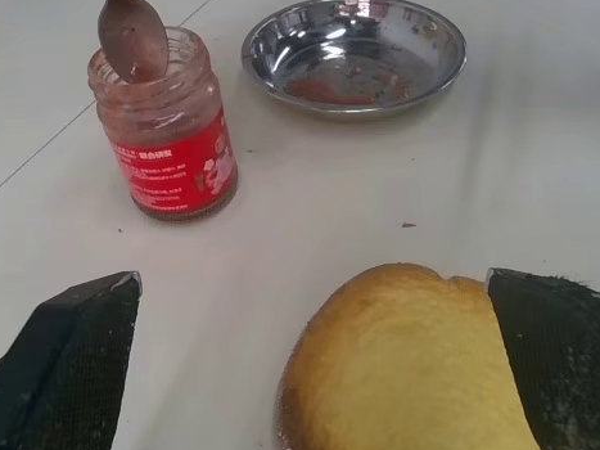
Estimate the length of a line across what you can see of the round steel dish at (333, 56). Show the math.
Actual size ≈ 13.8 cm
Edge pixels: (240, 56), (465, 56)
Size in pixels = 465 - 240 = 225 px
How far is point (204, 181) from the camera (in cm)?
24.0
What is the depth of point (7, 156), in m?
0.309
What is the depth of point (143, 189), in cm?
24.1
